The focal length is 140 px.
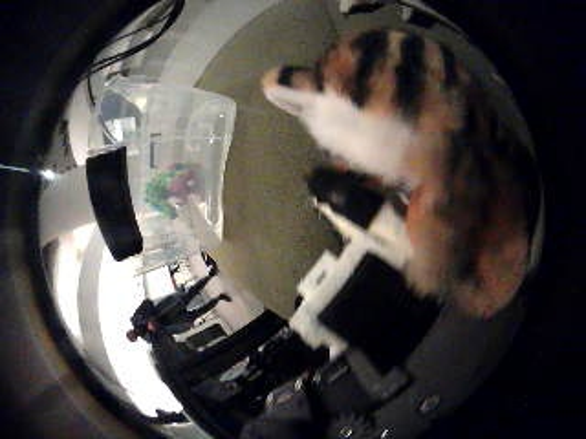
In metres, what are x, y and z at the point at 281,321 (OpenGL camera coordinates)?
(-0.024, -0.253, -0.280)

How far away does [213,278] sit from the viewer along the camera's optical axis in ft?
7.338

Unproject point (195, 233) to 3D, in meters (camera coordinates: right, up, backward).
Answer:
(-0.153, -0.027, -0.191)

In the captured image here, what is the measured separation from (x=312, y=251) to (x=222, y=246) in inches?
9.74

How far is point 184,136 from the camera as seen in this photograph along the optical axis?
115mm

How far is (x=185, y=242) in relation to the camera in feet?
0.589

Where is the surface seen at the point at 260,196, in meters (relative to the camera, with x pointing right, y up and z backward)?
(-0.039, 0.025, -0.175)

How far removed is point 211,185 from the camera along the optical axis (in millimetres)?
186

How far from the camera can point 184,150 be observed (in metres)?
0.125

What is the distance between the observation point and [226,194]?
238mm

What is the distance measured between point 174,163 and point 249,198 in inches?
4.26

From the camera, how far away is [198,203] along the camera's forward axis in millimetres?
179

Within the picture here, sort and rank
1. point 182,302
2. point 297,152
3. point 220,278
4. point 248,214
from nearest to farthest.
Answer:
point 297,152 → point 248,214 → point 182,302 → point 220,278

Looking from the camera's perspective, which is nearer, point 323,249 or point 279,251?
point 323,249

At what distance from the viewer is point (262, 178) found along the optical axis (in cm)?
16.6

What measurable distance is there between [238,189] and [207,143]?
0.082 metres

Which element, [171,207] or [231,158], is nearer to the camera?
[171,207]

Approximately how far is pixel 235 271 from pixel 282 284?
15.8cm

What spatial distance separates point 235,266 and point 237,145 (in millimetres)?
240

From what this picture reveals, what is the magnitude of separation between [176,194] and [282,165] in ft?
0.458

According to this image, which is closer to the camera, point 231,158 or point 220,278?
point 231,158

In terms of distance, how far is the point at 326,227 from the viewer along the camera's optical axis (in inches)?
4.93

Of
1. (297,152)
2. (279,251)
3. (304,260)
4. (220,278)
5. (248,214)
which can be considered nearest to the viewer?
(297,152)
